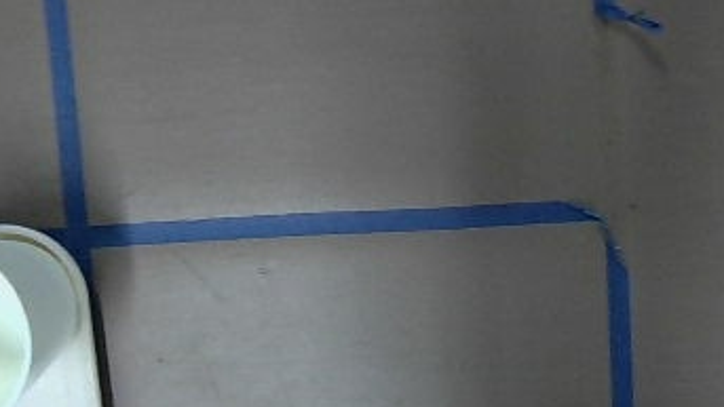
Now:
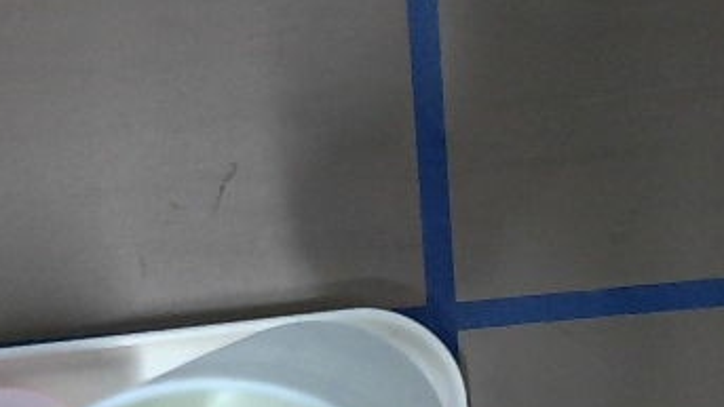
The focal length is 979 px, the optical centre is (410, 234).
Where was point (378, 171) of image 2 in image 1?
[27, 123]
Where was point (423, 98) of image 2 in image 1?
[60, 68]
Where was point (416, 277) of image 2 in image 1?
[57, 206]
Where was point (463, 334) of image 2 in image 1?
[94, 250]
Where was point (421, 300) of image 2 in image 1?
[59, 223]
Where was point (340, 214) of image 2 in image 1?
out of view
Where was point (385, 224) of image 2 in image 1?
[32, 163]
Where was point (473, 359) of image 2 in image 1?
[100, 271]
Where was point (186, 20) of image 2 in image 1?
out of view
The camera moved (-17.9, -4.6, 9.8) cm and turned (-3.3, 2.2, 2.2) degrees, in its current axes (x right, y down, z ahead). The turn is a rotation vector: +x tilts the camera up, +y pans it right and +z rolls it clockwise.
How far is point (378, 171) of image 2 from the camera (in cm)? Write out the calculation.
Match in image 1: (27, 123)
Lens distortion: small
Corrected for the turn = (27, 123) rotated by (3.3, -2.2, -2.2) degrees = (-25, 79)
Disparity in x = -25 - 378 = -403 px
Pixels from centre = -25 - 410 = -435 px
Depth = (focal length · move right - pixels from centre · move ahead) / disparity = (979 · (-17.9) - (-435) · 9.8) / (-403) = (-17524.1 - (-4263)) / (-403) = -13261.1 / (-403) = 32.9 cm
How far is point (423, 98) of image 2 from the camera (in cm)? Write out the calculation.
Match in image 1: (60, 68)
Lens distortion: small
Corrected for the turn = (60, 68) rotated by (3.3, -2.2, -2.2) degrees = (5, 21)
Disparity in x = 5 - 423 = -418 px
Pixels from centre = 5 - 410 = -405 px
Depth = (focal length · move right - pixels from centre · move ahead) / disparity = (979 · (-17.9) - (-405) · 9.8) / (-418) = (-17524.1 - (-3969)) / (-418) = -13555.1 / (-418) = 32.4 cm
